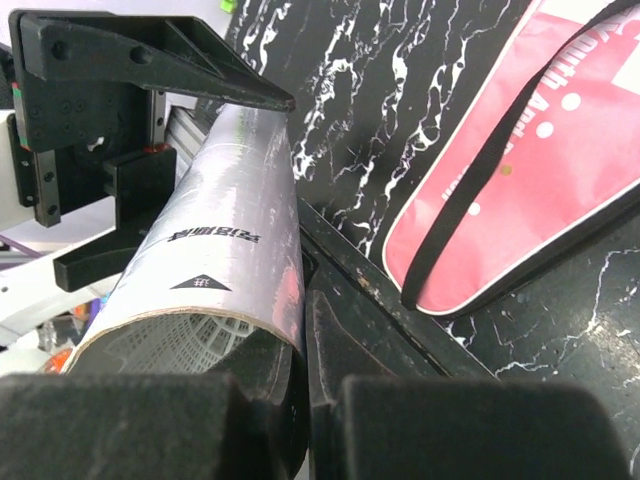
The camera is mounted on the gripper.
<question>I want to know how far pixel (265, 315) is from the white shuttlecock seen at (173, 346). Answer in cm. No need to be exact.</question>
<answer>5 centimeters.</answer>
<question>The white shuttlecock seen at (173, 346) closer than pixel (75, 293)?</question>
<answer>Yep.</answer>
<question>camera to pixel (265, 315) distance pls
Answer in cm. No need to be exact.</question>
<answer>10 centimeters.</answer>
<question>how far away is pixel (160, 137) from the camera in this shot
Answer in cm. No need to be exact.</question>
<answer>27 centimeters.</answer>
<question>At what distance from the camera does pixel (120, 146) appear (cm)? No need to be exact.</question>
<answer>25 centimeters.</answer>
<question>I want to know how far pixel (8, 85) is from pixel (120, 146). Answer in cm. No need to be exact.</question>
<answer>6 centimeters.</answer>
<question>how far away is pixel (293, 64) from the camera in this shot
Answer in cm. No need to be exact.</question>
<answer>53 centimeters.</answer>
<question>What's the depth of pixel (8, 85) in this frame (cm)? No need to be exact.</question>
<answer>23 centimeters.</answer>
